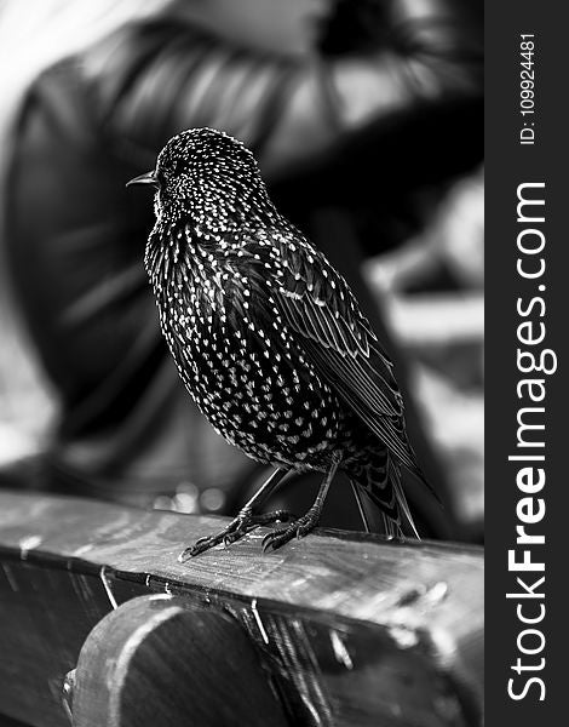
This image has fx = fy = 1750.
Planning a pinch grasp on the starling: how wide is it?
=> 8.1 centimeters
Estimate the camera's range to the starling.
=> 72.9 centimeters
